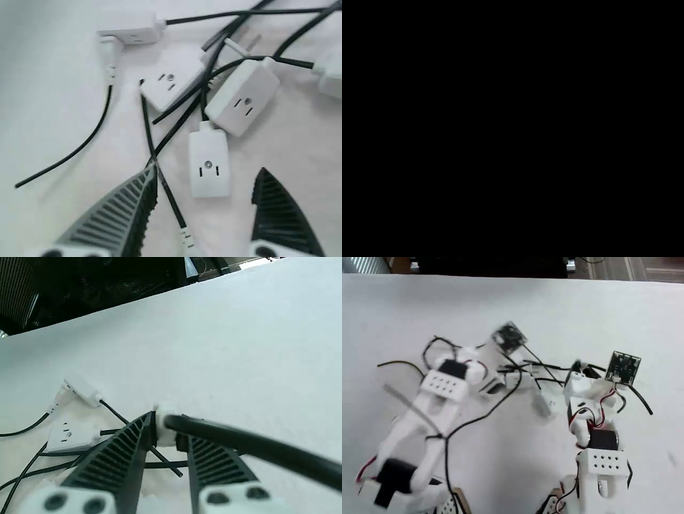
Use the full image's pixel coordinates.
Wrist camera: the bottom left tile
what is distance of the white plug near [163, 415] to the camera
(in cm) Format: JSON
Answer:
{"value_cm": 12.5}
Estimate the distance between the camera and the spot at pixel [96, 439]. (in cm) Format: JSON
Answer:
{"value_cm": 25.8}
Along the viewing direction, how far away is the spot at pixel [85, 333] in cm? Format: JSON
Answer:
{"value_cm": 39.2}
If you measured from the camera, how much farther would the spot at pixel [186, 274] be than the spot at pixel [308, 484] in cm? Format: JSON
Answer:
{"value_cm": 36.1}
need distance the spot at pixel [96, 439] to the white plug near [163, 415]
(in cm) Format: JSON
Answer:
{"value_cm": 16.0}
At what distance from the camera does the spot at pixel [248, 469] appear in cm? Format: JSON
Answer:
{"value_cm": 8.7}
How far away from the viewer does the spot at pixel [140, 330] sit in cm? Format: JSON
Answer:
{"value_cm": 36.9}
So how far away from us is the spot at pixel [257, 491] in this picture in cm? Format: JSON
Answer:
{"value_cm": 7.6}
